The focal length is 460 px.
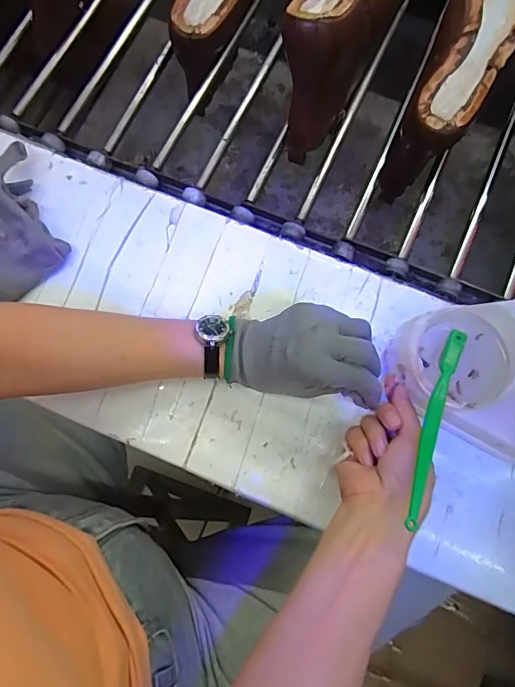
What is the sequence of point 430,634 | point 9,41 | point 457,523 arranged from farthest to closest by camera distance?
point 430,634, point 9,41, point 457,523

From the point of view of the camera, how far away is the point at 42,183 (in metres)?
0.463

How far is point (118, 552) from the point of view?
0.402 m

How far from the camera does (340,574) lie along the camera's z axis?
0.964 feet

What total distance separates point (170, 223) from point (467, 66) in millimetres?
341

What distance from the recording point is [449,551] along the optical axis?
1.271 feet

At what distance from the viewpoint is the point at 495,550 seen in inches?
15.23

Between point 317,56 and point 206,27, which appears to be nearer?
point 317,56

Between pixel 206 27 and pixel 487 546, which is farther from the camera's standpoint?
pixel 206 27

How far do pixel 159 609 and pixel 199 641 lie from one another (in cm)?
8.3

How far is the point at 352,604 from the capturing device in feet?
0.917

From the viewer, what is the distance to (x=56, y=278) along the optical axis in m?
0.443

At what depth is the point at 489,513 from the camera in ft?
1.286

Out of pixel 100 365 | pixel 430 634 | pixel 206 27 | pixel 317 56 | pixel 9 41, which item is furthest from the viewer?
pixel 430 634

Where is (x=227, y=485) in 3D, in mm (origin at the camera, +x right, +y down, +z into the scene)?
(-25, 120, 404)

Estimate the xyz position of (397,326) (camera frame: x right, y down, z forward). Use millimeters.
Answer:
(131, -17, 424)

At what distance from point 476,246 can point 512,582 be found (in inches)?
18.35

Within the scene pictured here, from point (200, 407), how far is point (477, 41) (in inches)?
18.10

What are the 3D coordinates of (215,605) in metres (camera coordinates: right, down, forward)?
(-0.040, 0.254, 0.468)

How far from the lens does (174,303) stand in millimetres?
433

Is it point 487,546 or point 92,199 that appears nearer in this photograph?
point 487,546

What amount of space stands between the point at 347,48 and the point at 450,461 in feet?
1.376

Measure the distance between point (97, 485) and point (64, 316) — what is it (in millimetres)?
248
